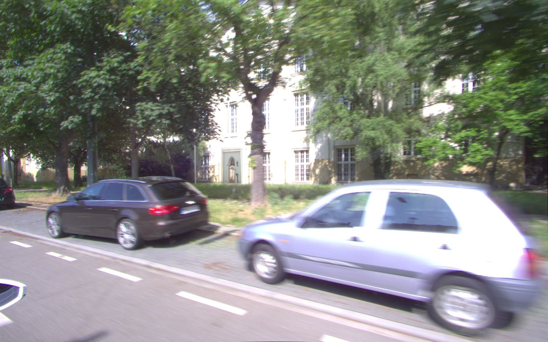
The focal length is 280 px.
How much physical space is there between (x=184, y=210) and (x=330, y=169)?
815 inches

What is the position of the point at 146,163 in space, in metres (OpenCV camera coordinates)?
(-14.27, -1.41, 31.19)

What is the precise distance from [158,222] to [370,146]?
1835 centimetres

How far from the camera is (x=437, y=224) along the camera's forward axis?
3.89 meters

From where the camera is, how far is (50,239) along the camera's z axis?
22.6 feet

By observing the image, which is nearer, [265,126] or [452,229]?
[452,229]

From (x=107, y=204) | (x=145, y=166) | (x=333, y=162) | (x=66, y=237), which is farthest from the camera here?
(x=145, y=166)

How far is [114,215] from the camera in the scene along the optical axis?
5888 mm

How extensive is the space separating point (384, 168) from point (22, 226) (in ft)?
75.1

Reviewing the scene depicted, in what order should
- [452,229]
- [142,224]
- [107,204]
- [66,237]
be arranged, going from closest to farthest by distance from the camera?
[452,229] → [142,224] → [107,204] → [66,237]

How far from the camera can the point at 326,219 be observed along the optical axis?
3881 millimetres

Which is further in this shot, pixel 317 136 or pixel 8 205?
pixel 317 136

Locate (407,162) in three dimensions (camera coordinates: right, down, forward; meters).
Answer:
(11.07, -1.10, 23.38)

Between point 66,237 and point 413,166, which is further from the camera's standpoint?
point 413,166

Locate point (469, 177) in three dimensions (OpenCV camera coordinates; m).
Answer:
(14.83, 0.10, 21.31)

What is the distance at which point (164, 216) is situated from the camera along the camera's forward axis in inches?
218

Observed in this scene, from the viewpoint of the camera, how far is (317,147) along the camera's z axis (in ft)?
85.4

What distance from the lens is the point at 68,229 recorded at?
684cm

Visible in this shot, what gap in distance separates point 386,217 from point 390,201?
7.1 inches

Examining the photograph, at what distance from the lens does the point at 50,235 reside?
24.0 ft

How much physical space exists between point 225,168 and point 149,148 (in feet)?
27.0

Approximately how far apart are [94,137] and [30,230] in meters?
5.65

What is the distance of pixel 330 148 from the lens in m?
25.5
